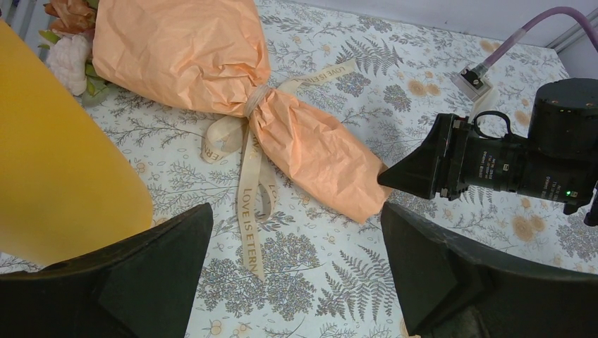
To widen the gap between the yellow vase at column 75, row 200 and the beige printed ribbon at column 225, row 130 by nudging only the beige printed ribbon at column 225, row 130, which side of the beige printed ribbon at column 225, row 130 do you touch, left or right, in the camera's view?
Left
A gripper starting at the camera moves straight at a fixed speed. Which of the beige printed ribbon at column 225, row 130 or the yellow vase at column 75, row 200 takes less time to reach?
The yellow vase
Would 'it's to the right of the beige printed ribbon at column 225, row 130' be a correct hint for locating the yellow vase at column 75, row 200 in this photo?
No
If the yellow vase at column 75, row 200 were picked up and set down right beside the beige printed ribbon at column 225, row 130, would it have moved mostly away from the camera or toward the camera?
Away from the camera
